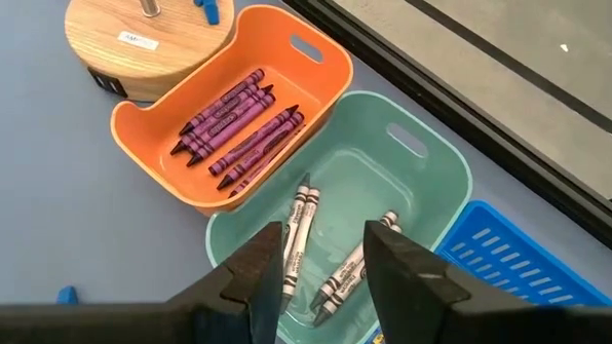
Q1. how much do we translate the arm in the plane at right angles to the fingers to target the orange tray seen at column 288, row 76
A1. That's 1.4 centimeters to the left and 4.0 centimeters up.

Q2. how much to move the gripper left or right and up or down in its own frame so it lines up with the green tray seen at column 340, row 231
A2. To center the green tray seen at column 340, row 231 on the tool axis, the gripper moves 2.5 centimeters to the right and 6.4 centimeters down.

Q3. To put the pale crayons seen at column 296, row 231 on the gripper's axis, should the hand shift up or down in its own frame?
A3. In the gripper frame, the vertical direction toward the pale crayons seen at column 296, row 231 is down.

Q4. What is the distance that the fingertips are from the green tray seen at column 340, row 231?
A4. I'd put it at 14.0 centimeters.

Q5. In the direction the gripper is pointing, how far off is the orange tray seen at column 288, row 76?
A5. Roughly 20.9 centimeters.

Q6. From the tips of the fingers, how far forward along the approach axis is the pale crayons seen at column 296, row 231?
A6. 11.5 centimeters along the approach axis.

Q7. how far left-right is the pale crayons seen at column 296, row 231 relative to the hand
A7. Just about 0.8 centimeters to the left.

